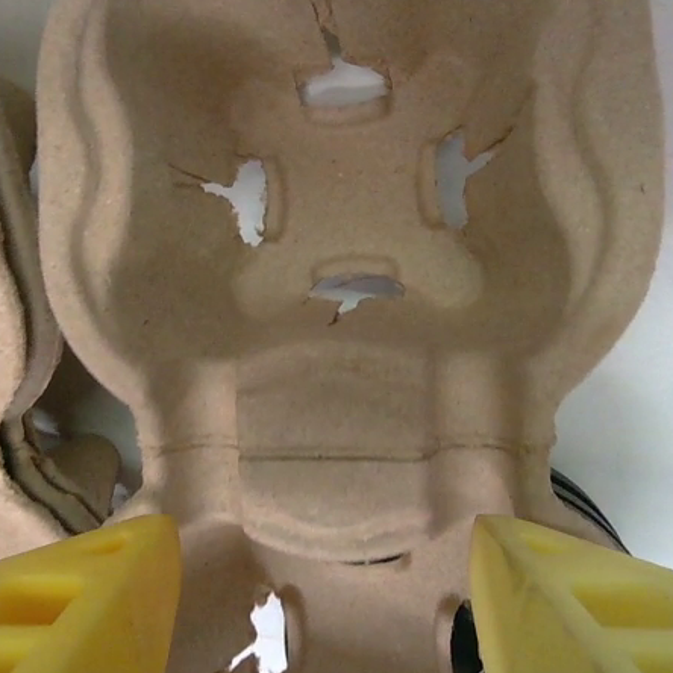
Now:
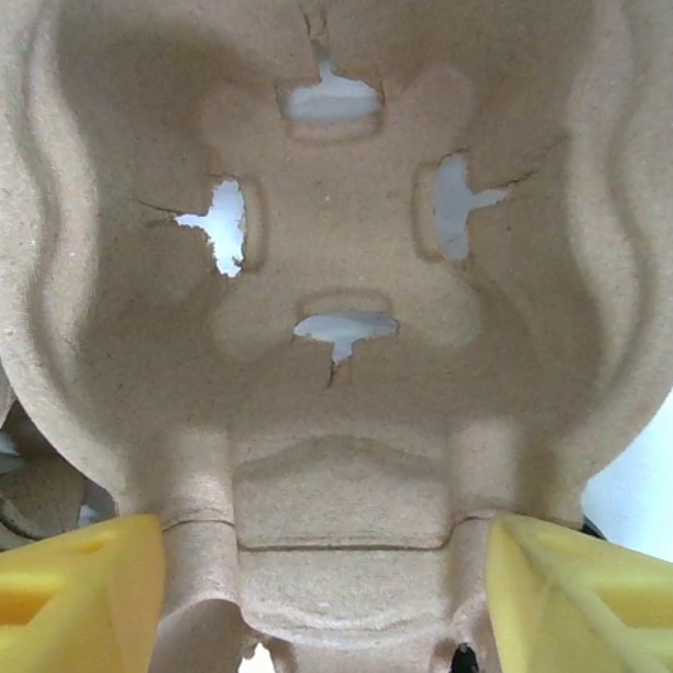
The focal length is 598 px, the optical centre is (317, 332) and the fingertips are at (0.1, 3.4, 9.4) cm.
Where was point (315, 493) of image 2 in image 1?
[307, 406]
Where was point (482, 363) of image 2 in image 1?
[478, 315]
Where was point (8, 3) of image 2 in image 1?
out of view
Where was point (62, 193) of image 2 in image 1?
[103, 150]
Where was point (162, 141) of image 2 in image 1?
[193, 120]
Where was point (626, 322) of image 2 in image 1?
[592, 249]
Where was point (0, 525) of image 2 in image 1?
[43, 479]
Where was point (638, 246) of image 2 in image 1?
[599, 178]
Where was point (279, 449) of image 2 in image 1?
[277, 368]
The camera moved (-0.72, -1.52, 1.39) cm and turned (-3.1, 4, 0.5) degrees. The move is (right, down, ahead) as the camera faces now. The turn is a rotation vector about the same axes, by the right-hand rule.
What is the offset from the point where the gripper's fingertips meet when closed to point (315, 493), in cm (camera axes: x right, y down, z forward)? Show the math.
Same point in image 1: (307, 406)
Lens distortion: small
Without the rotation = (307, 406) rotated by (3.1, -4, -0.5) degrees = (266, 374)
Disparity in y = 374 - 493 = -119 px
Pixels from centre = 374 - 332 = 42 px
Depth = (focal length * move down - pixels from centre * move ahead) / disparity = (598 * (-1.52) - 42 * 1.39) / (-119) = (-908.96 - 58.38) / (-119) = -967.34 / (-119) = 8.1 cm
Right of the camera = (x - centre x) * depth / focal length = (315 - 317) * 8.1 / 598 = 0.0 cm
Down from the camera = (y - centre y) * depth / focal length = (493 - 332) * 8.1 / 598 = 2.2 cm
From the fingertips = (right, down, depth) - fingertips = (0.0, 2.2, 8.1) - (0.1, 3.4, 9.4) = (-0.1, -1.2, -1.3) cm
Would the fingertips close on that exact spot? maybe
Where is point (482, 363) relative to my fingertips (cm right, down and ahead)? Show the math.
Same point in image 1: (478, 315)
Lens distortion: small
Without the rotation = (478, 315) rotated by (3.1, -4, -0.5) degrees = (434, 282)
Disparity in y = 282 - 363 = -81 px
Pixels from centre = 282 - 332 = -50 px
Depth = (focal length * move down - pixels from centre * move ahead) / disparity = (598 * (-1.52) - (-50) * 1.39) / (-81) = (-908.96 - (-69.5)) / (-81) = -839.46 / (-81) = 10.4 cm
Right of the camera = (x - centre x) * depth / focal length = (482 - 317) * 10.4 / 598 = 2.9 cm
Down from the camera = (y - centre y) * depth / focal length = (363 - 332) * 10.4 / 598 = 0.5 cm
From the fingertips = (right, down, depth) - fingertips = (2.9, 0.5, 10.4) - (0.1, 3.4, 9.4) = (2.8, -2.9, 1.0) cm
Would the fingertips close on that exact spot? no
